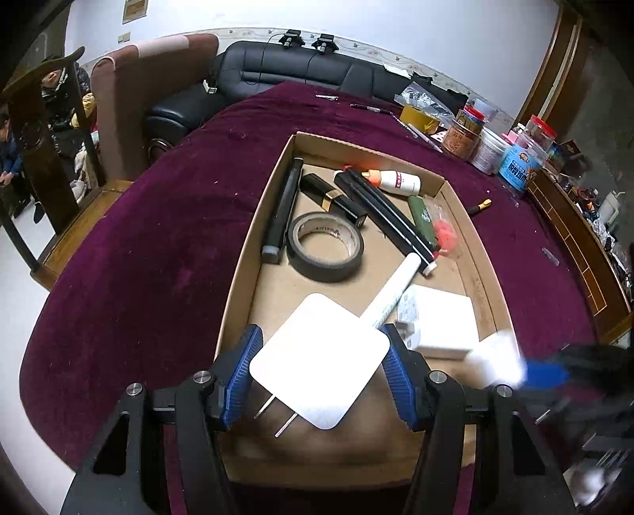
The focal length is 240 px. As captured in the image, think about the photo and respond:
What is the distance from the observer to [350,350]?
95 millimetres

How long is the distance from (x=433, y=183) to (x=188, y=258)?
28.0 cm

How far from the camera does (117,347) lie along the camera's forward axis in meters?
0.105

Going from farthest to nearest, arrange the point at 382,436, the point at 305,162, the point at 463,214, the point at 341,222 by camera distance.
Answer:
the point at 305,162, the point at 463,214, the point at 341,222, the point at 382,436

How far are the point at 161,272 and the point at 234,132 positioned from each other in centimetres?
23.0

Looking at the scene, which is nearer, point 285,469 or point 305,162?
point 285,469

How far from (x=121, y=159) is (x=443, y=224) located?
1.330m

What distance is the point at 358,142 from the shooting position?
1.135ft

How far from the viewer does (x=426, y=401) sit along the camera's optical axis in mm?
65

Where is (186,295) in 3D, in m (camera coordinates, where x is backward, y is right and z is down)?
(-0.141, -0.085, 0.018)

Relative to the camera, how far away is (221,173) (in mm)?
221

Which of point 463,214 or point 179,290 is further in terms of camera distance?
point 463,214

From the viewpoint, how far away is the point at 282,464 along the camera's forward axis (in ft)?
0.314

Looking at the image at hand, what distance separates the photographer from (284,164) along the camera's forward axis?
21.8 centimetres

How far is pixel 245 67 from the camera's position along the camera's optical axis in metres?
1.043

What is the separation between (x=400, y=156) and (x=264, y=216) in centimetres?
29.7

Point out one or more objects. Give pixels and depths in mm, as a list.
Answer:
- maroon table (151, 246): 153 mm
- flat white charger (319, 359): 93 mm

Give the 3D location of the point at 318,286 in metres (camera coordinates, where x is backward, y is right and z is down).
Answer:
(-0.169, 0.000, 0.013)
